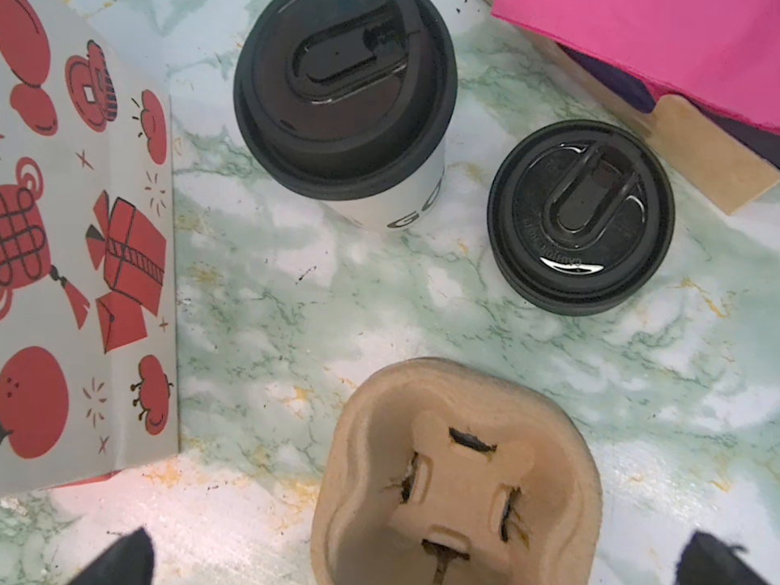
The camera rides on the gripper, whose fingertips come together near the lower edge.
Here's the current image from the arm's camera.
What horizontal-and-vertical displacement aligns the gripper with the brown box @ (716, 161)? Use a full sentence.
To line the gripper up with the brown box, it should move 14.7cm right and 0.7cm up.
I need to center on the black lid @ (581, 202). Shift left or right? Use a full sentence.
To grasp the black lid @ (581, 202), the jaws have to slide right.
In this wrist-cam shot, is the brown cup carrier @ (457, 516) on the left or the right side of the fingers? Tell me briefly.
The brown cup carrier lies to the gripper's right.
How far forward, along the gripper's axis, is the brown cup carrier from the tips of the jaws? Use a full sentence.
Along the tool axis, the brown cup carrier sits beyond the tool tip by 10.6cm.
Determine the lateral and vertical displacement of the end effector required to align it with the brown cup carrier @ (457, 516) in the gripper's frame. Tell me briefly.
Move the gripper 2.2cm right and 12.0cm down.
